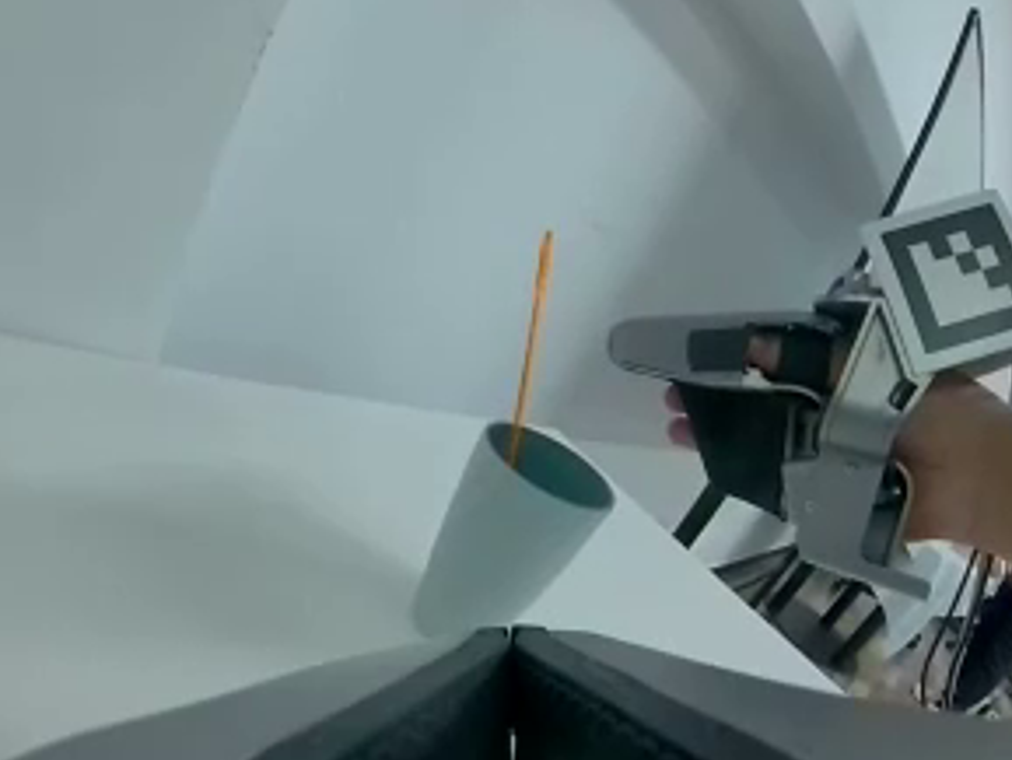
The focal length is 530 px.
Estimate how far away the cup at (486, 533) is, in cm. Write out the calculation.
Actual size ≈ 6.4 cm
Edges: (445, 513), (557, 569)
Apparent size = √((557 − 445)² + (569 − 513)²) = 125 px
Depth = focal length × actual size / apparent size = 530 × 6.4 / 125 = 27.1 cm
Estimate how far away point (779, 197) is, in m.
1.05
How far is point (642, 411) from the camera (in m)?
1.18
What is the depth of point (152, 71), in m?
0.29
